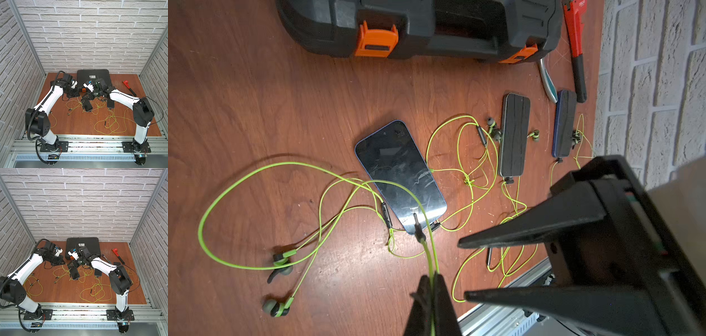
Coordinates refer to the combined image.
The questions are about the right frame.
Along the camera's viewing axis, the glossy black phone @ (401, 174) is 256 mm out.
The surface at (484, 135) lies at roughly 338 mm from the camera.
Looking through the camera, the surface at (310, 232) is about 218 mm away.
